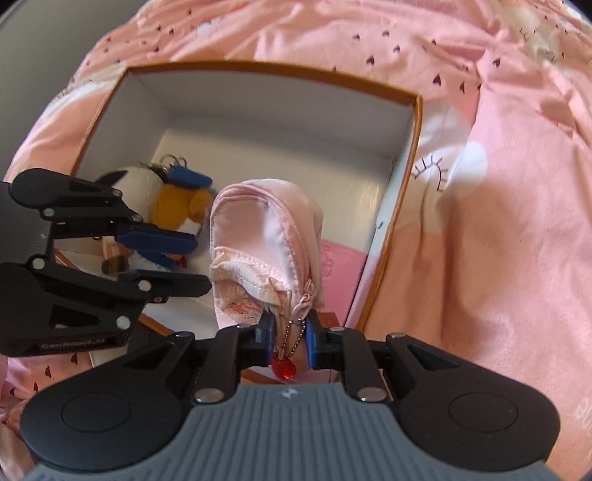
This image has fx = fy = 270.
<question>Distance from camera: which is greater, point 63,326 or point 430,296? Reply in plain English.</question>
<answer>When point 63,326 and point 430,296 are compared by camera distance, the farther is point 430,296.</answer>
<question>Distance from camera: which is greater, point 125,215 or point 185,124? Reply in plain English.</question>
<answer>When point 125,215 and point 185,124 are compared by camera distance, the farther is point 185,124.</answer>
<question>Distance from camera: which is greater, point 262,187 or point 422,261? Reply in plain English.</question>
<answer>When point 262,187 and point 422,261 are compared by camera distance, the farther is point 422,261.</answer>
<question>Point 114,55 — depth? Reply in plain English.</question>
<answer>Point 114,55 appears at a camera distance of 33.6 centimetres.</answer>
<question>So how far is point 185,124 from point 422,261? Reply in plain English.</question>
<answer>Point 185,124 and point 422,261 sit about 31.7 centimetres from each other.</answer>
<question>Tell me the distance between point 125,215 and point 262,187. Reply in plain English.</question>
<answer>Point 262,187 lies at a distance from point 125,215 of about 9.5 centimetres.</answer>
